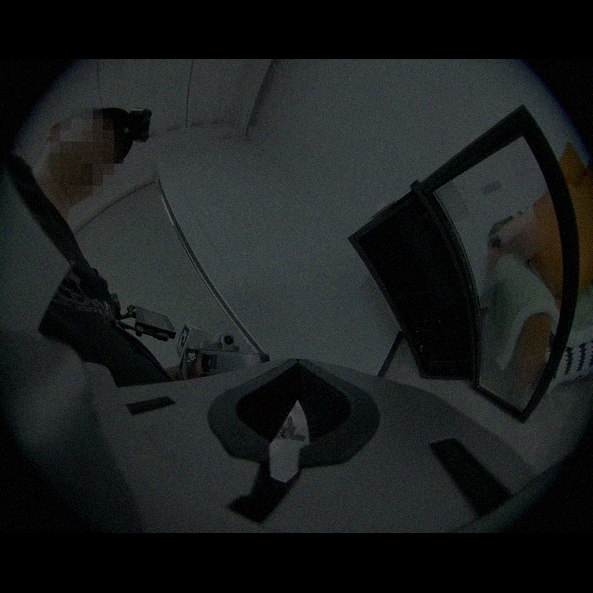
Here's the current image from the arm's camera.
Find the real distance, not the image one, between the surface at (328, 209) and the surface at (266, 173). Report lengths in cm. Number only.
64.0

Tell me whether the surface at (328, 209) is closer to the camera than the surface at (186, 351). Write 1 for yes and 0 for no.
0

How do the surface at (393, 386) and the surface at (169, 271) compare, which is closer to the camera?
surface at (393, 386)

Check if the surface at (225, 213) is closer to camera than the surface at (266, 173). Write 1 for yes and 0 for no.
1

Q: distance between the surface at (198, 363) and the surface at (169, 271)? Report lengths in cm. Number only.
80.6

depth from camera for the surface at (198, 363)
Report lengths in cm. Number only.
16.6

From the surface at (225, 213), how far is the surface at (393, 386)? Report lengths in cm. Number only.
101.5

